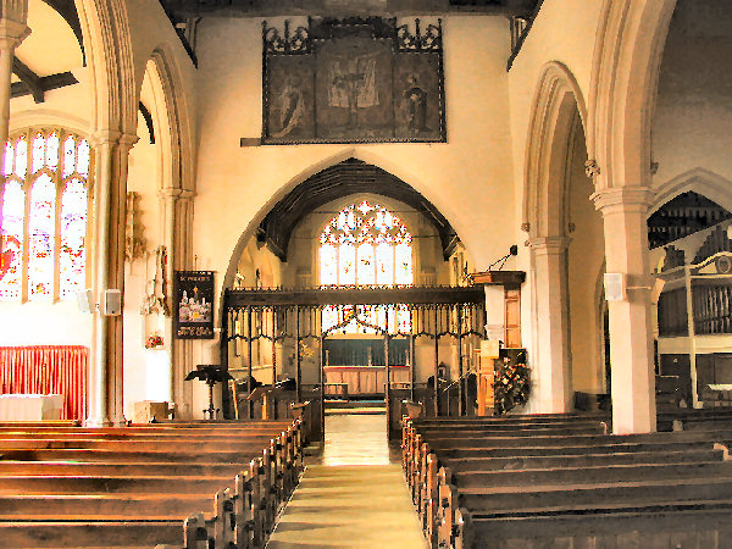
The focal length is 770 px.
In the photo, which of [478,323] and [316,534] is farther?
[478,323]

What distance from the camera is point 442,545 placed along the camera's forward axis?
4785 mm

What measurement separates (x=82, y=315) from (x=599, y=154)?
903cm

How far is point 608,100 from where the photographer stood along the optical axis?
8016 millimetres

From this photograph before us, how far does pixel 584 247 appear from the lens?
485 inches

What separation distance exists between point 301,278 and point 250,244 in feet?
14.5

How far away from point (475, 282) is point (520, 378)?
170 centimetres

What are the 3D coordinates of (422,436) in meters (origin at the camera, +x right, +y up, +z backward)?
(0.51, -1.46, -6.91)

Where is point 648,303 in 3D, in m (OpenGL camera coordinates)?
(2.84, -0.29, -7.71)

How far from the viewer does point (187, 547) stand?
3.06 meters

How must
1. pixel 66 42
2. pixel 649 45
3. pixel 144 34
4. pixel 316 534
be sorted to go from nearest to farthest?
pixel 316 534 → pixel 649 45 → pixel 144 34 → pixel 66 42

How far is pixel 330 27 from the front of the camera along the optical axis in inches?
514

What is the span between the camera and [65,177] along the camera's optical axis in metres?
13.6

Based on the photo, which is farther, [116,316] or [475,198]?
[475,198]

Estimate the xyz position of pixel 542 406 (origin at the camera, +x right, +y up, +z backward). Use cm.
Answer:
(258, -194, -1123)

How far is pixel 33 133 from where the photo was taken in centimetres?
1364

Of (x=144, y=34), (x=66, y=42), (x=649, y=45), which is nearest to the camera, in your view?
(x=649, y=45)

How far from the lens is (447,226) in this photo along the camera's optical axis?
20.7 m

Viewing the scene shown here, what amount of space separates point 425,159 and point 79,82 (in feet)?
19.7

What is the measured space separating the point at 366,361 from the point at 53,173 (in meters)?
10.7

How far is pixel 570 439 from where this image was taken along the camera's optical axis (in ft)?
20.9

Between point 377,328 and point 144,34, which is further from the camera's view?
point 377,328

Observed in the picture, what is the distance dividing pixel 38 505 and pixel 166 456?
183 cm
